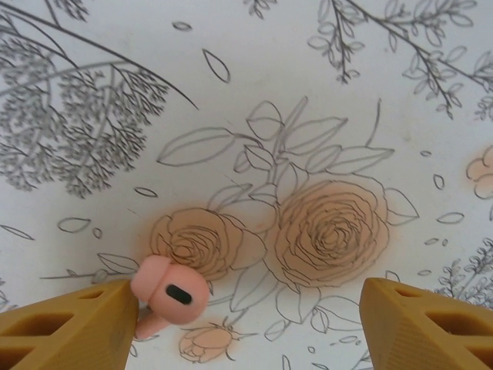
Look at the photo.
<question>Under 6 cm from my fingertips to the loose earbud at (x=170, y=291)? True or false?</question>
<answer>true</answer>
